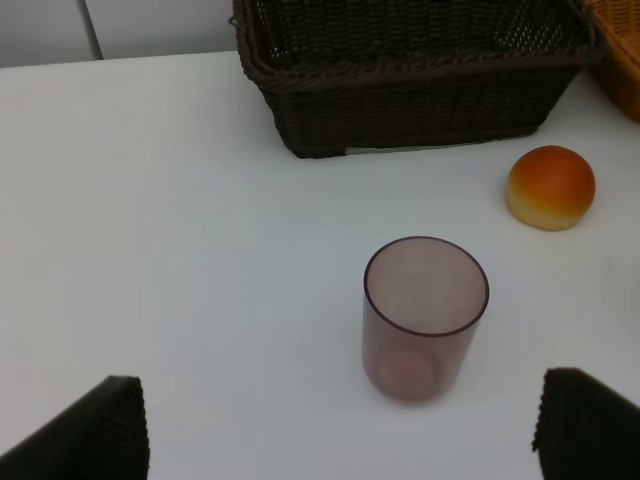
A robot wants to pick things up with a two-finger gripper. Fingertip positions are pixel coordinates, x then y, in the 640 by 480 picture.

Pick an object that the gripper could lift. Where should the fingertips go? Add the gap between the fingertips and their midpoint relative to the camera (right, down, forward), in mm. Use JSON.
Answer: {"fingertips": [[345, 290], [498, 328]], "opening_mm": 90, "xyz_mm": [59, 42, 356]}

